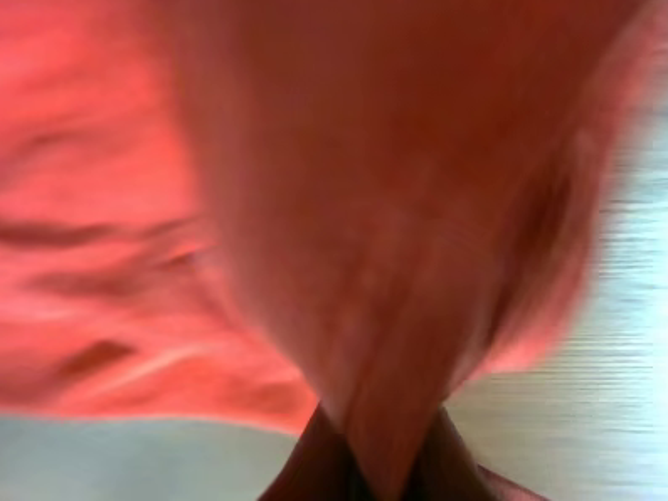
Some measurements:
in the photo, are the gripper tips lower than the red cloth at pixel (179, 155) yes
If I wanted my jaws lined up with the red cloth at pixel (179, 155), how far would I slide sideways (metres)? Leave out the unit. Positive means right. -0.061
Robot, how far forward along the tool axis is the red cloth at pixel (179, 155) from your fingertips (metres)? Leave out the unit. 0.082
